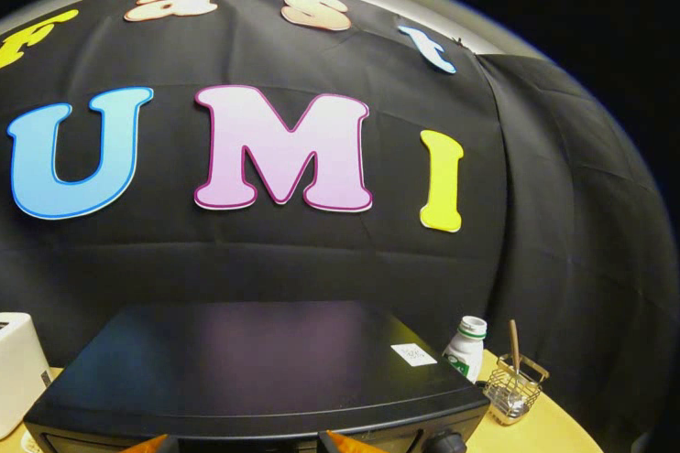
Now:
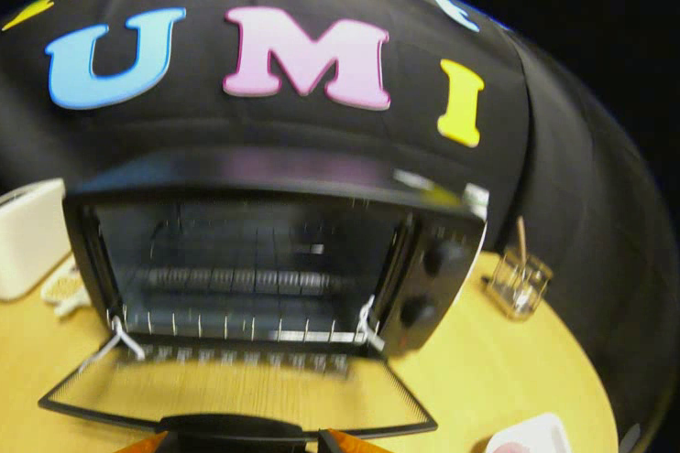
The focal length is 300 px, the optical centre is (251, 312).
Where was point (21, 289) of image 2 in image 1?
[0, 432]
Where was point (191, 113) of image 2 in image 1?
[162, 235]
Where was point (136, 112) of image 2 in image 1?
[103, 231]
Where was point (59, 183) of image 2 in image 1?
[26, 320]
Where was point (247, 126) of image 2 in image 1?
[223, 249]
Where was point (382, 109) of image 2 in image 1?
[363, 210]
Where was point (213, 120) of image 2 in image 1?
[187, 243]
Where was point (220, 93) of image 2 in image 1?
[192, 207]
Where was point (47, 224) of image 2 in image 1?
[18, 369]
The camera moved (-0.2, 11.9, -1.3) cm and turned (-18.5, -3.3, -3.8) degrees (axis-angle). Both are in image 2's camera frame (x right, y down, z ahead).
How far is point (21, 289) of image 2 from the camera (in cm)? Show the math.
In image 1: (0, 432)
Lens distortion: too large to triangulate
Estimated depth ≈ 37.6 cm
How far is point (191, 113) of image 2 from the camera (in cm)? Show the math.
In image 1: (162, 235)
Lens distortion: too large to triangulate
Estimated depth ≈ 45.6 cm
